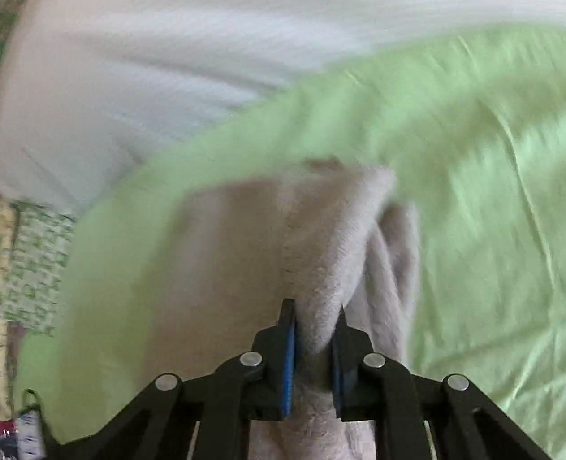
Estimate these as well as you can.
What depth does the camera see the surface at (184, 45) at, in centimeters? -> Around 23.1 cm.
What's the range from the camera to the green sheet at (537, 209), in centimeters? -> 12.9 cm or so.
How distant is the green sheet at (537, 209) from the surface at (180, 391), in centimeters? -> Somewhere around 22.4 cm.
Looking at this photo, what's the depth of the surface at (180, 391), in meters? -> About 0.067 m.
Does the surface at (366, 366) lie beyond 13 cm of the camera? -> No.
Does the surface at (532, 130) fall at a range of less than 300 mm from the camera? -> Yes.
